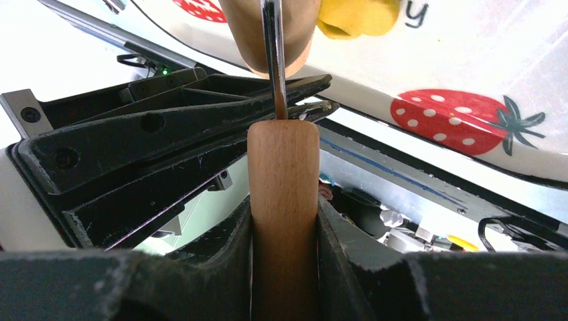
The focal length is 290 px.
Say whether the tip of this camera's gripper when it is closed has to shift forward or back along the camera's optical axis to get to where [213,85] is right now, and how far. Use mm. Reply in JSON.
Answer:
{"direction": "forward", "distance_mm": 22}

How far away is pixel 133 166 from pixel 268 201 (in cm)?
6.0

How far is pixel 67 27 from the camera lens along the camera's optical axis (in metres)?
0.59

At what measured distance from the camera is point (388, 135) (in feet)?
0.96

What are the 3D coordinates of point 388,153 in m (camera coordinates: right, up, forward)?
(0.123, 0.010, 0.347)

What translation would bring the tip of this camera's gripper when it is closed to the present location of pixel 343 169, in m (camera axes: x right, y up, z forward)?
(0.114, 0.002, 0.424)

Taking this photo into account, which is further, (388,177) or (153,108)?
(388,177)

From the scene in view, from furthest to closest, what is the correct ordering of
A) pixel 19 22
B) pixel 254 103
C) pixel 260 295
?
pixel 19 22
pixel 254 103
pixel 260 295

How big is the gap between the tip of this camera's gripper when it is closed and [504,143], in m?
0.14

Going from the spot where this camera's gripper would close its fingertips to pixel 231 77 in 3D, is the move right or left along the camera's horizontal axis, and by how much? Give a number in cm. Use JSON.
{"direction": "left", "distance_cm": 3.1}

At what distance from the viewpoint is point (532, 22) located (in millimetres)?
102

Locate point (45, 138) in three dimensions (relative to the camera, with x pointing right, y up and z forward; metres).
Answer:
(-0.085, 0.008, 0.100)

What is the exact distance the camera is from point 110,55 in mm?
686

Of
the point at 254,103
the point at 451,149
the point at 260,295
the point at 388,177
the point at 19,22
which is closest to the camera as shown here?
the point at 260,295

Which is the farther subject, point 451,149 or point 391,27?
point 451,149

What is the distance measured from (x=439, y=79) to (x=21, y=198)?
0.20 meters

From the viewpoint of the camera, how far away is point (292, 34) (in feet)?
0.38

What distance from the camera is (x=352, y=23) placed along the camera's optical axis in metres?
0.14

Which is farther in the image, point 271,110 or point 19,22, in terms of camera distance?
point 19,22

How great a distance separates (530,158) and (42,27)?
76.6 cm

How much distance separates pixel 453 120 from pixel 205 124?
0.16m

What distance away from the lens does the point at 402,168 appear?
36.8cm

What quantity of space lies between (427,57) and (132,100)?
0.15m

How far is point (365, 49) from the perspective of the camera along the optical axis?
0.549 feet

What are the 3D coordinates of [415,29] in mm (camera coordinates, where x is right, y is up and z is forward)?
(60, 62, 133)

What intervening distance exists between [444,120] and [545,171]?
2.58 inches

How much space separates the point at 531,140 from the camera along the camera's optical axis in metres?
0.17
